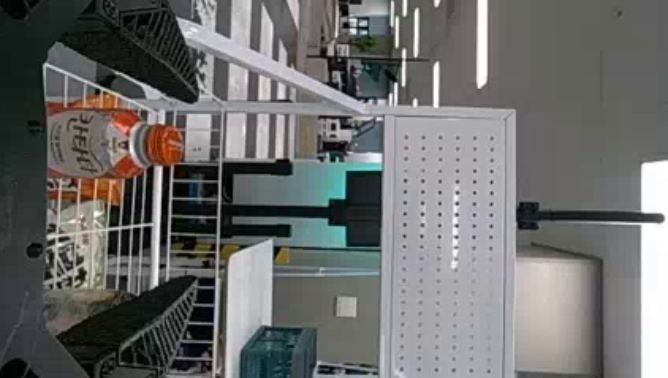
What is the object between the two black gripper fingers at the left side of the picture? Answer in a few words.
A bottle with an orange cap
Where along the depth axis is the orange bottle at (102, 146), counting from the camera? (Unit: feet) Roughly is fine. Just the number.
1
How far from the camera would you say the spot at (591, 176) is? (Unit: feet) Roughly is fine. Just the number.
7
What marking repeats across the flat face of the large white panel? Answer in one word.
Holes
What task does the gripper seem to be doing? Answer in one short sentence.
It seems to be picking up or placing a drink bottle at a white wire rack.
